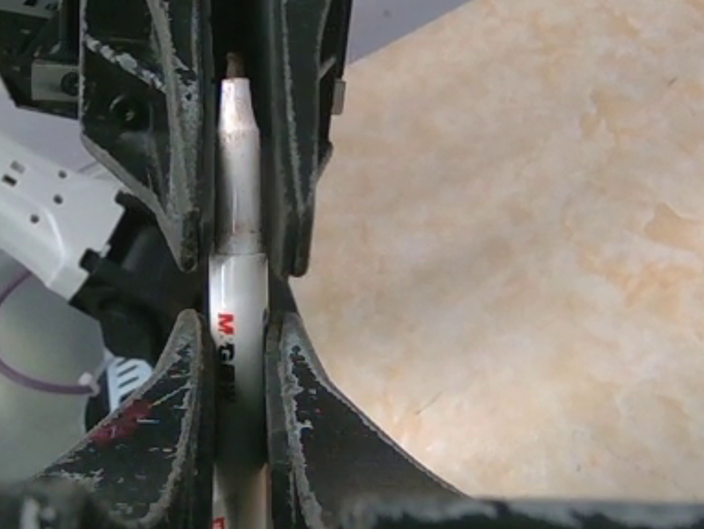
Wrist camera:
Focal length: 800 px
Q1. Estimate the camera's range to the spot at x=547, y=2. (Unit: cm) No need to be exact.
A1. 70 cm

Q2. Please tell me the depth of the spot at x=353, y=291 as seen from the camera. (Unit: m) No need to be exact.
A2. 0.58 m

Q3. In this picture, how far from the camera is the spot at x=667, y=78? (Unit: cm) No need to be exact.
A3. 60 cm

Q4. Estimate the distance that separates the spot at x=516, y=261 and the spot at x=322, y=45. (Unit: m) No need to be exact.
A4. 0.41 m

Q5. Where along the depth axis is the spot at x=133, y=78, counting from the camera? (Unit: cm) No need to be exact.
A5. 17 cm

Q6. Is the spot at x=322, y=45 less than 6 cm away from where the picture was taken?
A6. no

